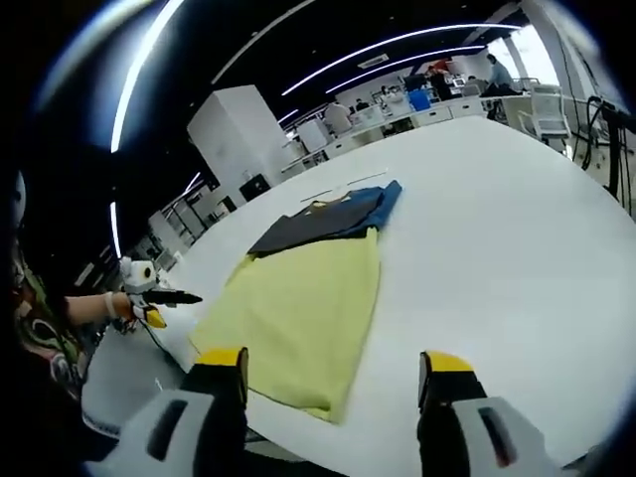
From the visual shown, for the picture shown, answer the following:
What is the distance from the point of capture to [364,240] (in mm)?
292

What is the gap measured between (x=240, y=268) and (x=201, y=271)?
1.157 feet

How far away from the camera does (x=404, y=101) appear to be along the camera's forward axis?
1.785 meters

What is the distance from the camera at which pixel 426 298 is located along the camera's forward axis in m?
0.169

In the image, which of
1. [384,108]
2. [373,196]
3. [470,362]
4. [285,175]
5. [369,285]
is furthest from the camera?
[285,175]

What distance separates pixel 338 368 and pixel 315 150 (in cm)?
268.3

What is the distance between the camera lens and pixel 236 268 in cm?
44.7

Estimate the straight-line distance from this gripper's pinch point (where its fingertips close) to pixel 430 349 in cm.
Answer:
6.5

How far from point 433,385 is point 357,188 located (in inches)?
19.03

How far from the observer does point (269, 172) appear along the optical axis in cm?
281.3

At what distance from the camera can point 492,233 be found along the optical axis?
0.586 feet

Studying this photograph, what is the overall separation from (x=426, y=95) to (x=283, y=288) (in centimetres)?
248.6

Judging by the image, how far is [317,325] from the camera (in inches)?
8.27

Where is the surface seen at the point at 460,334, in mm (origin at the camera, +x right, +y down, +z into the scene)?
(97, 60, 127)

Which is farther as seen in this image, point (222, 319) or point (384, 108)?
point (384, 108)

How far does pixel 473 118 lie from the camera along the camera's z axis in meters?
0.623

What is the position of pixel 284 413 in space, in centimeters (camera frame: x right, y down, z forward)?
(-4.0, 13.8, 13.9)

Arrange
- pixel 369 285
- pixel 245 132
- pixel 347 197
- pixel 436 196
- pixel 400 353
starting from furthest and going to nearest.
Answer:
pixel 245 132
pixel 347 197
pixel 436 196
pixel 369 285
pixel 400 353

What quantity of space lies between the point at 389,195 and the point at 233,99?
11.187ft

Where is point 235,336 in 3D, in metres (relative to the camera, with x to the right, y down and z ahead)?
(-0.137, 0.118, 0.262)

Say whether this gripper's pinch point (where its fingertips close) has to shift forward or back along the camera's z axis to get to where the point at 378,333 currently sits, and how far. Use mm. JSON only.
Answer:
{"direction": "forward", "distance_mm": 41}

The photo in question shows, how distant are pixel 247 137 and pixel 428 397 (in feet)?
10.750

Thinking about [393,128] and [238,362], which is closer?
[238,362]

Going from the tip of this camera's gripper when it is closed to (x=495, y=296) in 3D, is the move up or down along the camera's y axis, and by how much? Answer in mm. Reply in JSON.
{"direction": "up", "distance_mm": 20}

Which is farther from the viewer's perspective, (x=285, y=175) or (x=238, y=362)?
(x=285, y=175)

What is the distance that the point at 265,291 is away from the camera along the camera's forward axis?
0.317 m

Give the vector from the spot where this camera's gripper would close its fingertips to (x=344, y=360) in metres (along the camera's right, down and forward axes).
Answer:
(0.000, 0.033, 0.031)
